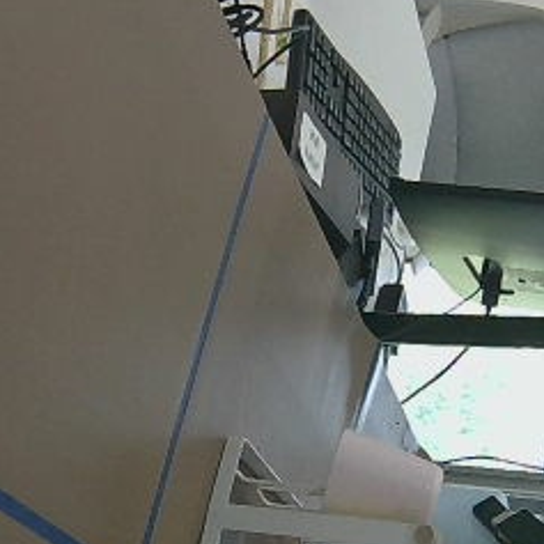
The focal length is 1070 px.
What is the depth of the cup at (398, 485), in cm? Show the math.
Real span ≈ 8.3 cm
Edges: (330, 469), (437, 495)
Apparent span = sqrt((437 - 330)^2 + (495 - 469)^2) = 110 px
Distance = focal length * real span / apparent span = 1070 * 8.3 / 110 = 80.7 cm
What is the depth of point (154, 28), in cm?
67.8
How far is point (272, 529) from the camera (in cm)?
79.6
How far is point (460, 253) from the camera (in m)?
1.26
